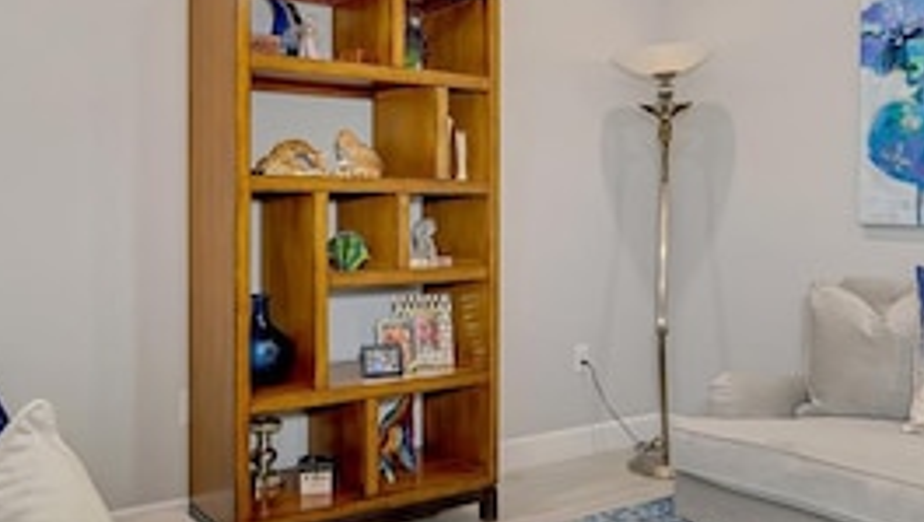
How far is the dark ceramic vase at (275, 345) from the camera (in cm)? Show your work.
Endpoints: (262, 292), (267, 387)
Real size ≈ 31.6 cm
Size in pixels = sqrt((267 - 262)^2 + (387 - 292)^2) = 95 px
Focal length ≈ 900 px
Depth = focal length * real size / size in pixels = 900 * 31.6 / 95 = 299.4 cm
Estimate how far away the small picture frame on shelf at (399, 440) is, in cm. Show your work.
Endpoints: (399, 396), (399, 482)
Real size ≈ 31.3 cm
Size in pixels = 482 - 396 = 86 px
Depth = focal length * real size / size in pixels = 900 * 31.3 / 86 = 327.6 cm
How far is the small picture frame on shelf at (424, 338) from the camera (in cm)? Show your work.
Endpoints: (419, 291), (419, 374)
Real size ≈ 30.6 cm
Size in pixels = 374 - 291 = 83 px
Depth = focal length * real size / size in pixels = 900 * 30.6 / 83 = 331.8 cm
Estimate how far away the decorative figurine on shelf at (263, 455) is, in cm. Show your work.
Endpoints: (264, 417), (266, 504)
Real size ≈ 29.5 cm
Size in pixels = sqrt((266 - 264)^2 + (504 - 417)^2) = 87 px
Depth = focal length * real size / size in pixels = 900 * 29.5 / 87 = 305.2 cm
